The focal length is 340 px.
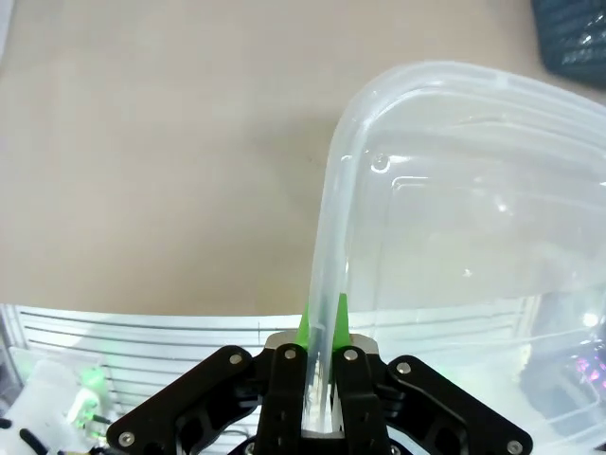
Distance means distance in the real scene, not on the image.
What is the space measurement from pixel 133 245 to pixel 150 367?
1.002 feet

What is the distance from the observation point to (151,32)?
0.867 feet

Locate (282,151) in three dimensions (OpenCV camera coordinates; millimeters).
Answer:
(-18, -74, 306)

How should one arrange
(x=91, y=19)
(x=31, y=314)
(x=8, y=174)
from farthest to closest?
(x=31, y=314), (x=8, y=174), (x=91, y=19)

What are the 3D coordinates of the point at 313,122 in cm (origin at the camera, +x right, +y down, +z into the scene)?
(1.0, -9.9, 30.1)

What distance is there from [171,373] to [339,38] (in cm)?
54.7

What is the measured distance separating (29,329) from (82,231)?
37.9 cm

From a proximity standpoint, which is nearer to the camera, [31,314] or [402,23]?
[402,23]

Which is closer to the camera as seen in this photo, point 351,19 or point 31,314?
point 351,19

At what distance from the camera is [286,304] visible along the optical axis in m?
0.35

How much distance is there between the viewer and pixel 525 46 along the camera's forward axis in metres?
0.29

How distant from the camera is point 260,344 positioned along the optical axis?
52.1 centimetres

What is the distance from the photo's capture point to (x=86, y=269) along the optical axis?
0.32m

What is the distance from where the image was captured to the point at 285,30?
27.4 cm

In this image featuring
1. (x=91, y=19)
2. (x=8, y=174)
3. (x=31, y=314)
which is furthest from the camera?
(x=31, y=314)

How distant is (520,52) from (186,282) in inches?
17.35

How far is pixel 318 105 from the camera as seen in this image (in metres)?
0.30

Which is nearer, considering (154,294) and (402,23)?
(402,23)

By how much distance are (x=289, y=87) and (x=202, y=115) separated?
0.08 meters

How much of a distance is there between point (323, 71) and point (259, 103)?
0.212ft

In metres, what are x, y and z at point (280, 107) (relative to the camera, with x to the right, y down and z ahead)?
(-0.020, -0.112, 0.295)

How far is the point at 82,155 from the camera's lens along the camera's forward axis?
29.0 centimetres

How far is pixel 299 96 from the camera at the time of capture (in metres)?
0.29
